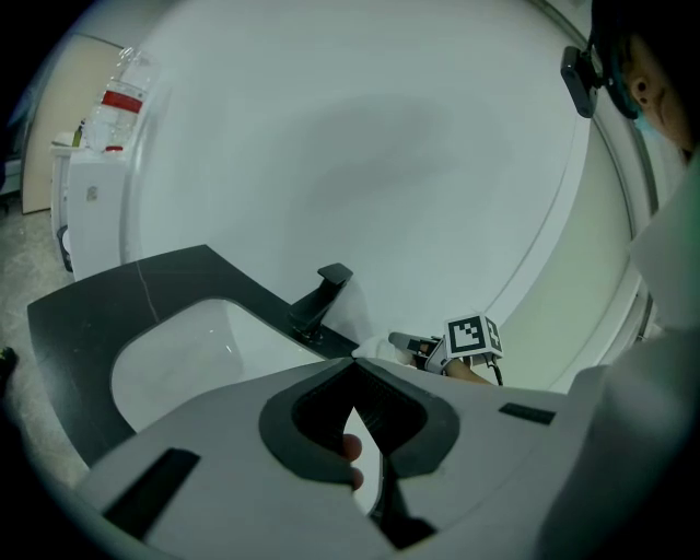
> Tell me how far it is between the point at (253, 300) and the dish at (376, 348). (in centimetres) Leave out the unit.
31.1
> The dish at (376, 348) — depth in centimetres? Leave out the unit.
35.8
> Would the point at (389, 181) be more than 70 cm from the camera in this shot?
nope
